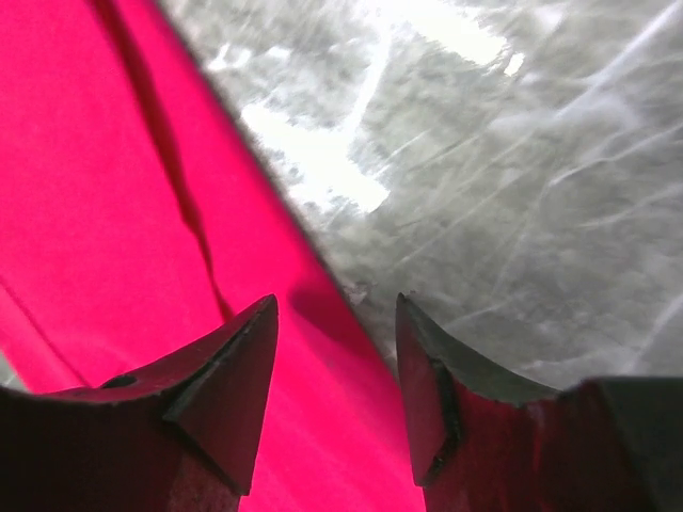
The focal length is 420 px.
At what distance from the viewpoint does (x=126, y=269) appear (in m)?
0.196

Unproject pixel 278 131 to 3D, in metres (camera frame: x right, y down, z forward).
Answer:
(-0.025, -0.043, 0.146)

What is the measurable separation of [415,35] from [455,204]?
5.0 centimetres

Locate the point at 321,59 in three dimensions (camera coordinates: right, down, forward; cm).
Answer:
(-0.9, -6.1, 13.1)

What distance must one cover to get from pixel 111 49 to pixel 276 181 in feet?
0.267

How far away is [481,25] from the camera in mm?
111

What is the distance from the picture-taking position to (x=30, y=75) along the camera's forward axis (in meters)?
0.177

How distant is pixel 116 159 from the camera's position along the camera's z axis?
174mm

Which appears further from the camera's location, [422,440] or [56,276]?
[56,276]

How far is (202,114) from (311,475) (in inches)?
6.47

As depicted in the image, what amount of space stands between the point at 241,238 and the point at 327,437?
0.307ft

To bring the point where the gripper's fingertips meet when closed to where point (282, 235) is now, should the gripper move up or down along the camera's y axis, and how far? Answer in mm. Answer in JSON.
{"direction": "up", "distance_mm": 25}

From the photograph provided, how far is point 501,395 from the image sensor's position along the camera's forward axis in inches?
2.58

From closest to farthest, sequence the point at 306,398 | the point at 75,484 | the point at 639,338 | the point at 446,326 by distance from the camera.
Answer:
the point at 75,484, the point at 639,338, the point at 446,326, the point at 306,398

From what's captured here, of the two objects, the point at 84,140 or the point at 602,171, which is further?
the point at 84,140

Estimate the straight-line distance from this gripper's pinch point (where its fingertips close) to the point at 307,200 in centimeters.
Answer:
3.9

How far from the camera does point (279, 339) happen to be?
171mm

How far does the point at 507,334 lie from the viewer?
5.46 inches

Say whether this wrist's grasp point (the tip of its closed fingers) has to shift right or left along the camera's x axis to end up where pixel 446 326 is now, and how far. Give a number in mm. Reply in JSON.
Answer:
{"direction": "right", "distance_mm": 39}

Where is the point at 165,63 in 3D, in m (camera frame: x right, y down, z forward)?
(-0.068, -0.070, 0.153)

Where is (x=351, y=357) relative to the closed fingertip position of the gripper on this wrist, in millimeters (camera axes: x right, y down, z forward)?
(6, 22, 13)

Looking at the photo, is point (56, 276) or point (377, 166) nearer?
point (377, 166)

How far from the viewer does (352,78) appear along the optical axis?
0.425 feet

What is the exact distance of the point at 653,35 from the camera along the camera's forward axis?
9.8cm

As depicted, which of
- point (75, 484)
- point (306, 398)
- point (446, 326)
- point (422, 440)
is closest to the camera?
point (75, 484)

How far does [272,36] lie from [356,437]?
0.154 m

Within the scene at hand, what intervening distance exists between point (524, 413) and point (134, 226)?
0.183 m
